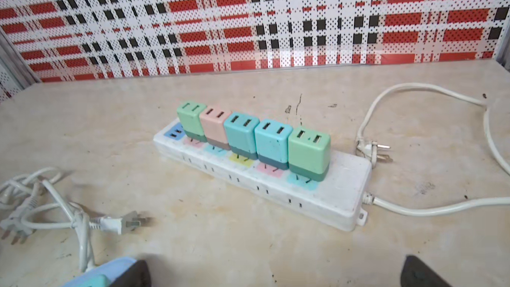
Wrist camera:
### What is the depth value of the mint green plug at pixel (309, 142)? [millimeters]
254 millimeters.

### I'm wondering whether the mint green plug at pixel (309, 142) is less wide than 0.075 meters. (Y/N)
Y.

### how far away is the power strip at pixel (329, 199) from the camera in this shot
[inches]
10.1 inches.

